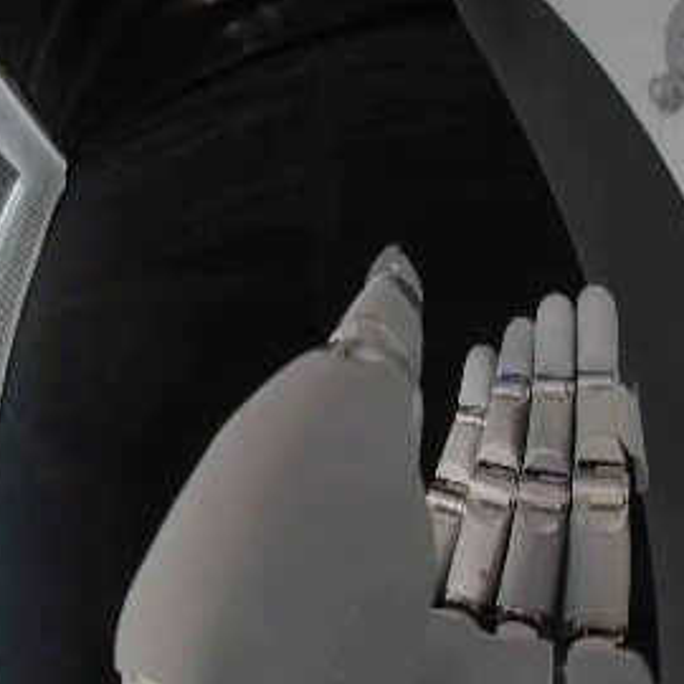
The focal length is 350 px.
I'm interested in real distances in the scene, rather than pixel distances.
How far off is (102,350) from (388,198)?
0.87 meters

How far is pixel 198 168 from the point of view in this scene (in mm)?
1061

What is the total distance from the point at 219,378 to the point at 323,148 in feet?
1.94

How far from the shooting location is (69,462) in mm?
783

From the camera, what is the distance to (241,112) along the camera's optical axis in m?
1.12

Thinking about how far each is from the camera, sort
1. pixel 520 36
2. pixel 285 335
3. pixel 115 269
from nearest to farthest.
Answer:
1. pixel 520 36
2. pixel 285 335
3. pixel 115 269

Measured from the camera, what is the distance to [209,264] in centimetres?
89.0

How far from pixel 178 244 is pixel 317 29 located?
91.7 cm

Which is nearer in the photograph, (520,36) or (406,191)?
(520,36)

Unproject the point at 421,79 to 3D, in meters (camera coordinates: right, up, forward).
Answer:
(0.243, 0.694, 1.003)

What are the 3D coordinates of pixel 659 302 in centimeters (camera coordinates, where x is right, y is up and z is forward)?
(25.9, 3.6, 20.8)

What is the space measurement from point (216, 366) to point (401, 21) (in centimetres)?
122.9

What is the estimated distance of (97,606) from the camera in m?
0.59

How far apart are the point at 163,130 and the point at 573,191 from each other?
1.44 metres

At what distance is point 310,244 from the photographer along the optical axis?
833 mm

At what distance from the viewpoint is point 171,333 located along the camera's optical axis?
84.2 centimetres

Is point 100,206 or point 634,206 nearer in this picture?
point 634,206

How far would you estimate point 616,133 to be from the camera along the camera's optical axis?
23.2 centimetres

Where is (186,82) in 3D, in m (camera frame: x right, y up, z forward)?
(-0.677, 0.912, 1.282)

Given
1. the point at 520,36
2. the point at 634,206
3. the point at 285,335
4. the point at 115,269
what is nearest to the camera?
the point at 634,206

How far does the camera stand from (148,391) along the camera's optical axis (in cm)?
79.8

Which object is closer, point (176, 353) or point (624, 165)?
point (624, 165)

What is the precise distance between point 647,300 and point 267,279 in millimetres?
748
